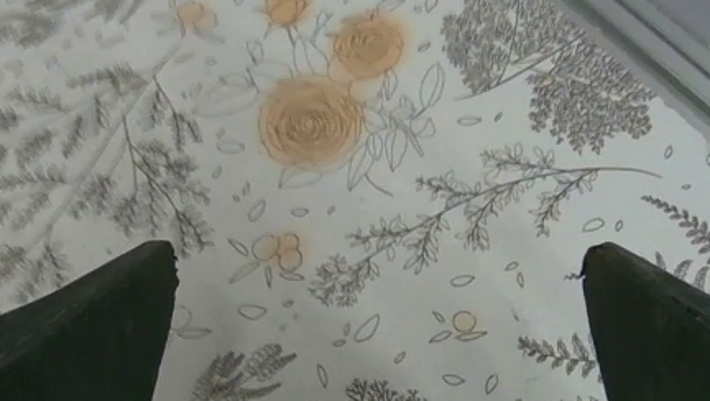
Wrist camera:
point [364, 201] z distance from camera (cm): 25.3
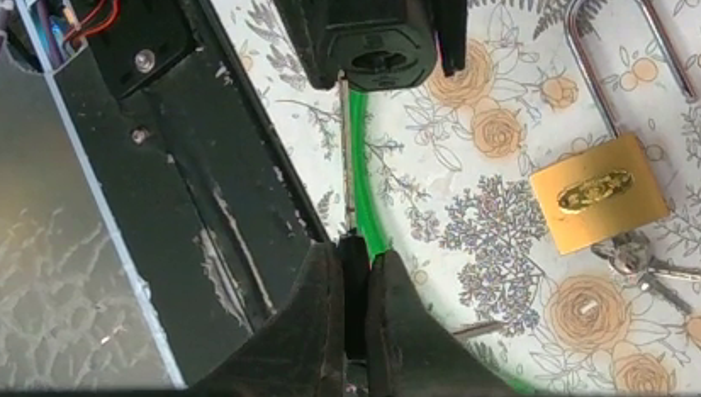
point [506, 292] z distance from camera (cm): 39.2
